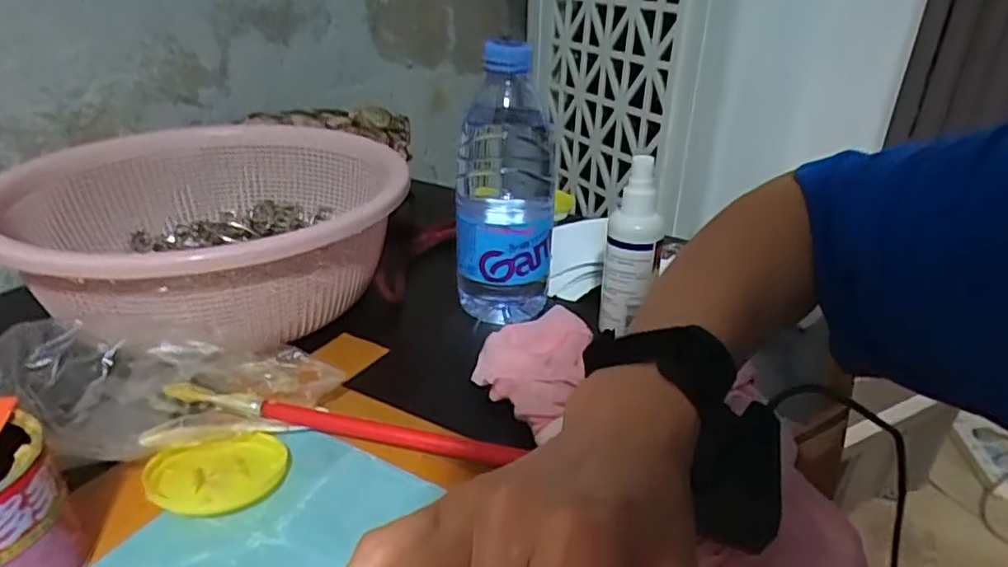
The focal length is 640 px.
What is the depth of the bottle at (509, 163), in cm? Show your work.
Opposite edges: (502, 37), (502, 326)
True size ≈ 20.7 cm
Size in the image = 326 - 37 = 289 px
Depth = focal length × true size / size in the image = 640 × 20.7 / 289 = 45.8 cm
